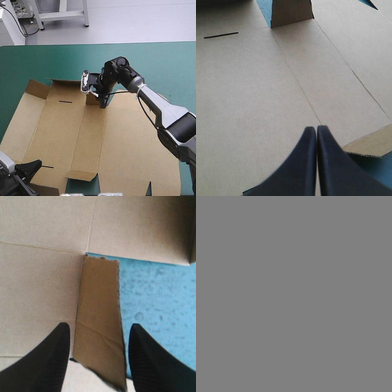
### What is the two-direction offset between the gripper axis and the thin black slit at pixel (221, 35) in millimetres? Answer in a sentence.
For the TCP to aim directly at the thin black slit at pixel (221, 35), the required in-plane correction is 168 mm to the left and 30 mm up.

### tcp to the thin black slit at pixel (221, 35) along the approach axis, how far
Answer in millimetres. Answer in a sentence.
The remaining forward travel before the fingers are even with the thin black slit at pixel (221, 35) is 280 mm.

